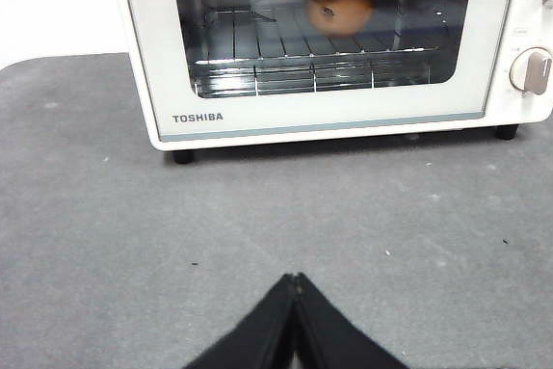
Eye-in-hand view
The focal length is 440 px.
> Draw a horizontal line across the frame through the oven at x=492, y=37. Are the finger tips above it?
no
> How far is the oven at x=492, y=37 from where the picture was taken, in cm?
35.9 cm
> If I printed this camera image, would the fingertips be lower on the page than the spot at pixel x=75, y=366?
no
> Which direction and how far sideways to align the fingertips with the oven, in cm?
right by 16.2 cm
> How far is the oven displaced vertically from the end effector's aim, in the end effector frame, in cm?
up by 6.9 cm
